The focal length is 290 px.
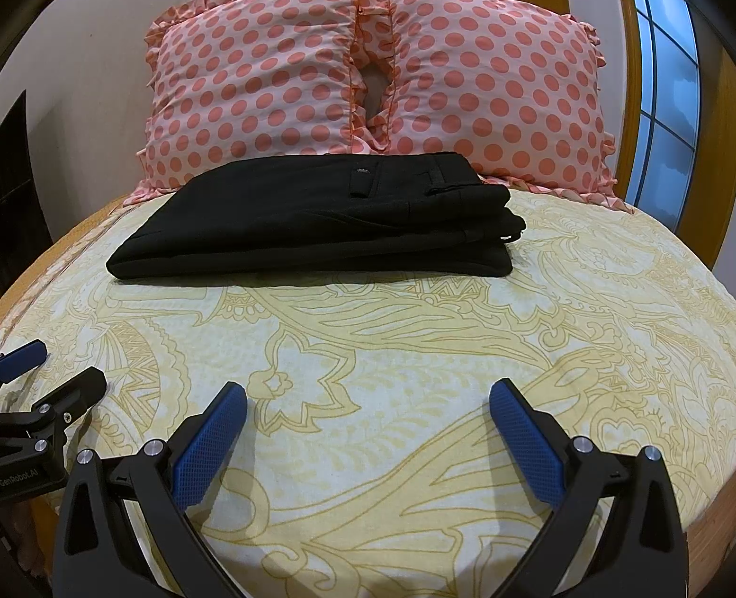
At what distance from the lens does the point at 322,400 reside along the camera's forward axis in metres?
0.114

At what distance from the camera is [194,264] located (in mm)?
175

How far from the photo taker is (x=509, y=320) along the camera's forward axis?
0.148 metres

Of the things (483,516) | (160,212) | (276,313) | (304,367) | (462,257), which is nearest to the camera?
(483,516)

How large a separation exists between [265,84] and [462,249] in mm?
413

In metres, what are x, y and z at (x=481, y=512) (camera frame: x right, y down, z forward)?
(0.039, 0.073, 0.075)

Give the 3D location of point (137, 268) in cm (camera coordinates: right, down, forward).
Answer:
(-18.7, -2.6, 18.2)

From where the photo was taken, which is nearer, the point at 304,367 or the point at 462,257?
the point at 304,367

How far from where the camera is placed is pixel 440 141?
0.367 m

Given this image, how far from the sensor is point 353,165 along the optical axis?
301 millimetres

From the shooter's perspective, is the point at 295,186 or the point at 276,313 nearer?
the point at 276,313

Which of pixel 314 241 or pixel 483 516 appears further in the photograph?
pixel 314 241

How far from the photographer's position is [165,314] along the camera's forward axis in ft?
0.513

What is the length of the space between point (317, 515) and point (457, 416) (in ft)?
0.214

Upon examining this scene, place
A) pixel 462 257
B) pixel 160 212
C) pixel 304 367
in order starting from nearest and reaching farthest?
pixel 304 367, pixel 462 257, pixel 160 212

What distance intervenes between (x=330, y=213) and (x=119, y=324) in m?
0.166

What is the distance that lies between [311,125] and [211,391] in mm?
402

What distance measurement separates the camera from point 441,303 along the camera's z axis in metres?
0.162

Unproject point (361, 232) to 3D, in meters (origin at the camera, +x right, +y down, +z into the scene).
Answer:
(-0.004, -0.039, 0.168)

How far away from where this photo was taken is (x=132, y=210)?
1.206ft

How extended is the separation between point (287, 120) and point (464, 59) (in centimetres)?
27.9

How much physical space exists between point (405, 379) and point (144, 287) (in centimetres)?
20.6

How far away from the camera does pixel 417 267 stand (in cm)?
18.4
